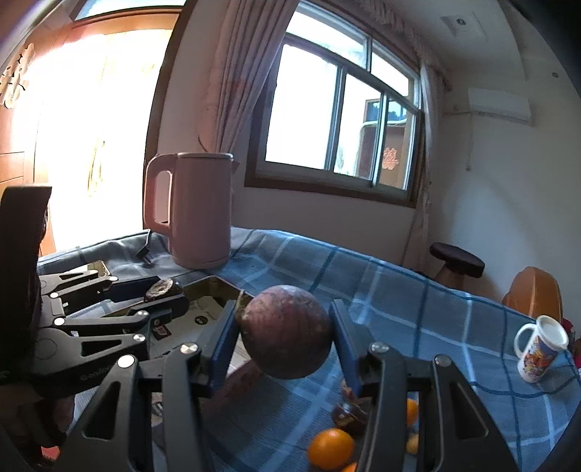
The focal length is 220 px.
**I'd like the distance from the camera to the spot at pixel (448,189).**
6.4 feet

**Tell me the distance from the camera to the dark fruit near (349,414).**
0.5 feet

**What distance is there between the larger purple fruit near (287,332) and the dark fruit near (349,414)?**
0.4 feet

**How far away does the spot at pixel (410,186) sit from the point where this was shot?**
6.6 feet

**Can you estimate how far the spot at pixel (394,208) is from the spot at pixel (410,186)?**
1.3 feet

